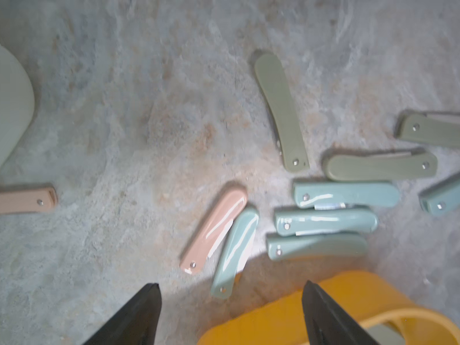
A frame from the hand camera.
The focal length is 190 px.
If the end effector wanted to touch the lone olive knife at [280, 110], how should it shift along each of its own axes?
Move the gripper 0.041 m to the right, 0.063 m up and 0.111 m forward.
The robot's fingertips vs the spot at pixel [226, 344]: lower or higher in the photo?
The robot's fingertips are higher in the photo.
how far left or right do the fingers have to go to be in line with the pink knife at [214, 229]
My estimate is 0.017 m to the left.
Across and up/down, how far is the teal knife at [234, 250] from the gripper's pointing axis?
In gripper coordinates, pointing the fingers straight at the teal knife at [234, 250] calls for a shift of 0.001 m to the right and 0.053 m down.
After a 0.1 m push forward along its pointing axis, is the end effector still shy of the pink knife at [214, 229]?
No.
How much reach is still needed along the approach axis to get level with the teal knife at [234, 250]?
Something like 0.075 m.
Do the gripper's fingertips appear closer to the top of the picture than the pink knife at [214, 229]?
No.
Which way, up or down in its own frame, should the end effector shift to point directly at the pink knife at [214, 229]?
To aim directly at the pink knife at [214, 229], the end effector must shift, in its own frame, down.
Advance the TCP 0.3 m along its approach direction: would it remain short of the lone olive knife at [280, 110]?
No.
